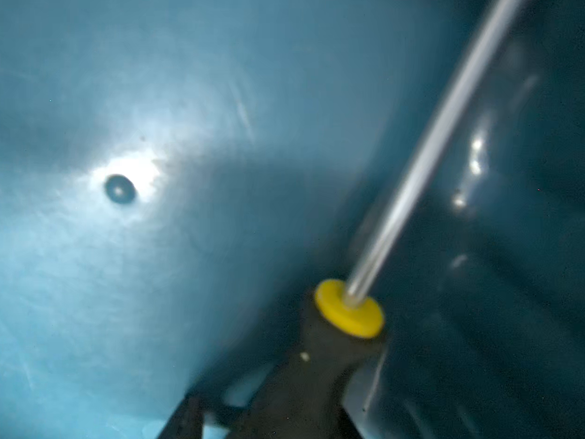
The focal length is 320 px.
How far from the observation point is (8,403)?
91 mm

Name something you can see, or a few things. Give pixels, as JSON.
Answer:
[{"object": "screwdriver", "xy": [315, 372]}]

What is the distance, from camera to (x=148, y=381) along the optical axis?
0.300ft

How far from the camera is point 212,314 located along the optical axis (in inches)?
3.23

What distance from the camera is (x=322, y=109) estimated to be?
64mm

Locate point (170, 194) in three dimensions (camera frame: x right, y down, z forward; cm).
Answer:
(-2.8, -0.5, 6.9)

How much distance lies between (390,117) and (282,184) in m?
0.025

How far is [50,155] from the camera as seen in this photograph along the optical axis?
0.062m

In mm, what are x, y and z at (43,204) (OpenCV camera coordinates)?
(-56, -3, 66)

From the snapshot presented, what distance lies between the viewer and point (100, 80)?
5.8 cm

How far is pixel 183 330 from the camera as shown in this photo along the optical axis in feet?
0.274

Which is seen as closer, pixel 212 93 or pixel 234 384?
pixel 212 93

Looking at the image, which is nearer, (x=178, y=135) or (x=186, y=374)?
(x=178, y=135)

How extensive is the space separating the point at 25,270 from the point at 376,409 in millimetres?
105

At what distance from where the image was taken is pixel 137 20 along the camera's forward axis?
0.056 metres

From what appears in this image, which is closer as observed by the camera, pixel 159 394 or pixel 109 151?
pixel 109 151

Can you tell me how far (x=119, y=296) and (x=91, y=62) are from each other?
0.052 m

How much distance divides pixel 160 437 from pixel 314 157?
0.230 feet
